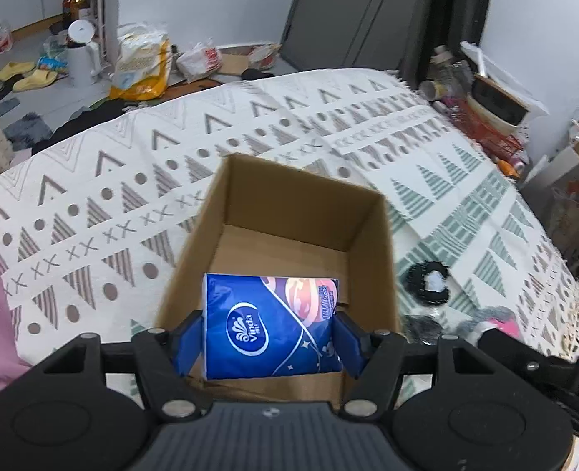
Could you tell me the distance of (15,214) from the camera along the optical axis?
0.866ft

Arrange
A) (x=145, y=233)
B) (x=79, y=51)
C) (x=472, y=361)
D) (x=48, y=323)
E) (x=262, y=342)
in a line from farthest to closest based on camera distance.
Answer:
(x=79, y=51) > (x=145, y=233) > (x=48, y=323) > (x=262, y=342) > (x=472, y=361)

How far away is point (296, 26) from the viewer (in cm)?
141.8

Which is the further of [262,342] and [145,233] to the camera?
[145,233]

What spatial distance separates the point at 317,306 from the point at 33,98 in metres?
1.541

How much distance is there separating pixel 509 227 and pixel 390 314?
1.414 ft

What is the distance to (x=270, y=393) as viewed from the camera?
0.779 ft

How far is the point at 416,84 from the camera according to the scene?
0.785 meters

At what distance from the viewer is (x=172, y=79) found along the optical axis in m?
1.173

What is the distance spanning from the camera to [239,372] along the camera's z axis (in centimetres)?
12.8

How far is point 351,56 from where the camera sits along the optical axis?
1.278 metres

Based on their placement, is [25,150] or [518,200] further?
[25,150]

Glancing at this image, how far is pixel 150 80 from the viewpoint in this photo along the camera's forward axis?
3.383ft

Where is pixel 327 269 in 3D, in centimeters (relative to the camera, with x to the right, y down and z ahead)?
(4.0, 3.6, 32.9)

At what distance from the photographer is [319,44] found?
4.520ft

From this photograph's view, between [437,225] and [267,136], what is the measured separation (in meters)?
0.283

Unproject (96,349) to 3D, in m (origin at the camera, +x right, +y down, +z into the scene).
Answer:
(-0.058, 0.034, 0.076)

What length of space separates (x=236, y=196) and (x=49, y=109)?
1.225 meters

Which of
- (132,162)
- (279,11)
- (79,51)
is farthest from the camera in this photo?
(279,11)

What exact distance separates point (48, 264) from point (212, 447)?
0.311 meters

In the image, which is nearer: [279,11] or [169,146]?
[169,146]

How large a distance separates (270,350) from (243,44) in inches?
64.61

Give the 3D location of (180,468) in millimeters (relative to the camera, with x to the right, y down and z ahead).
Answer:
(-18, 40, 40)
